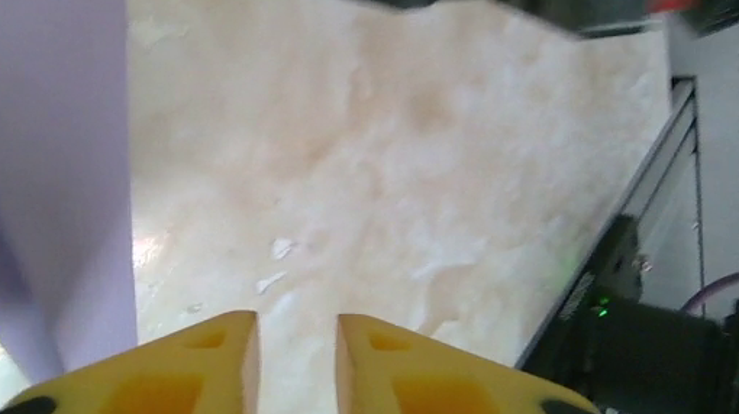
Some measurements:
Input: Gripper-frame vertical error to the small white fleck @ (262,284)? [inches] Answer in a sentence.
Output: In gripper coordinates, the vertical correction needed to align with the small white fleck @ (262,284) is 1.5 inches down.
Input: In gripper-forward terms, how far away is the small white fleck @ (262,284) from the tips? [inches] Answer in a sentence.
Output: The axial distance from the jaws to the small white fleck @ (262,284) is 2.3 inches.
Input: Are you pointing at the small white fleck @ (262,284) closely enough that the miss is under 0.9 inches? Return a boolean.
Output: False
